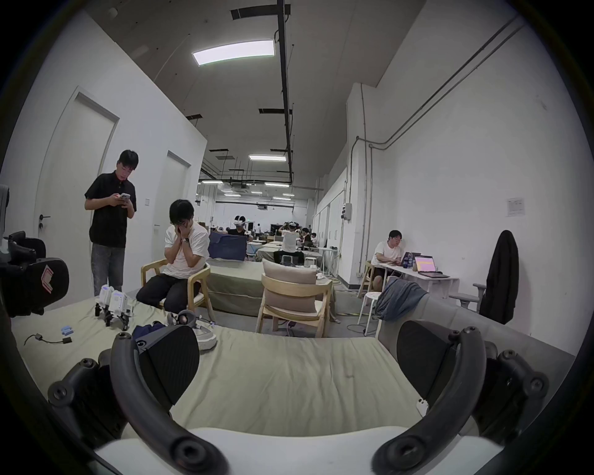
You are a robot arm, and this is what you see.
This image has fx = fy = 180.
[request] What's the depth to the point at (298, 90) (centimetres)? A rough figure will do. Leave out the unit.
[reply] 402
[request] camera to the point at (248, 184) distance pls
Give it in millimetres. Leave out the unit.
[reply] 7617
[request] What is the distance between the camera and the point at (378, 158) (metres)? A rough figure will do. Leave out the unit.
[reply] 3.43
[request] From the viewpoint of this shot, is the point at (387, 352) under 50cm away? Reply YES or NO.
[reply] NO
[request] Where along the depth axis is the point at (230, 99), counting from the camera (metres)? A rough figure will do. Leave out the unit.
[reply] 4.33
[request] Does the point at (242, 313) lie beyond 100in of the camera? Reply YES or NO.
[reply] NO
